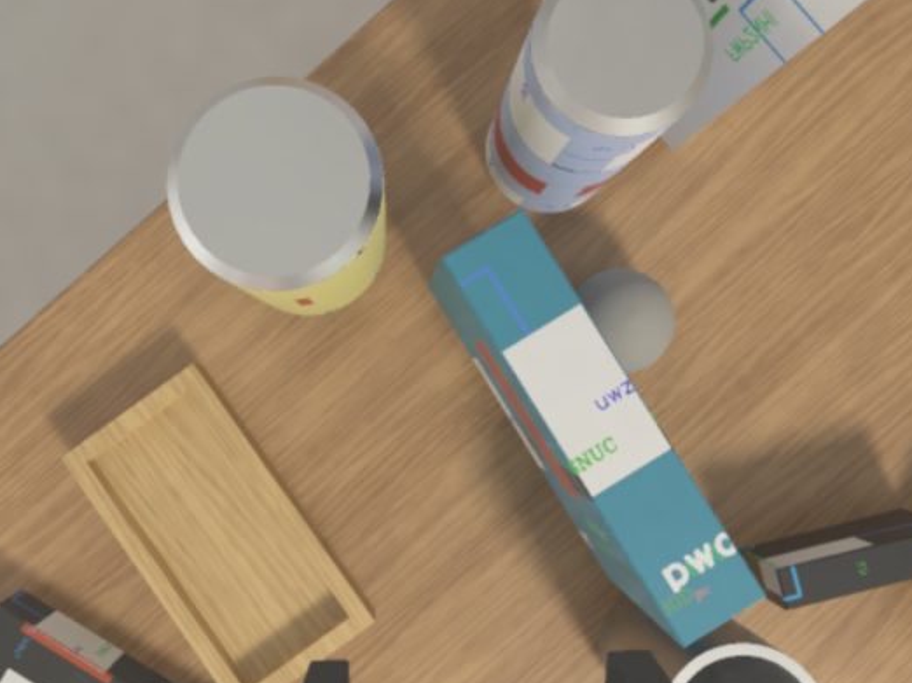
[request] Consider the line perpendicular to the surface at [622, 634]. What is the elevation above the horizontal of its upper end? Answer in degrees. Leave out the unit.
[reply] 1
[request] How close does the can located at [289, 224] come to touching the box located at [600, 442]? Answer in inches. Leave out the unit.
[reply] 0.9
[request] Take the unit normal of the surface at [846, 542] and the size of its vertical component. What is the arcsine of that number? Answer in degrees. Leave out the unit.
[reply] 1
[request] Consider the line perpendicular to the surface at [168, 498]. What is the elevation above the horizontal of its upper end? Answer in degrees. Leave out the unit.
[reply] 90
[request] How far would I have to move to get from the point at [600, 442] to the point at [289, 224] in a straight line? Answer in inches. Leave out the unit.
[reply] 4.7
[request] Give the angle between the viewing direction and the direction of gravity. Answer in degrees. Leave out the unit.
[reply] 5
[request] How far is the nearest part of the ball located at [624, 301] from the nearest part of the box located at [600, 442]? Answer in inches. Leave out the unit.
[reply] 0.2
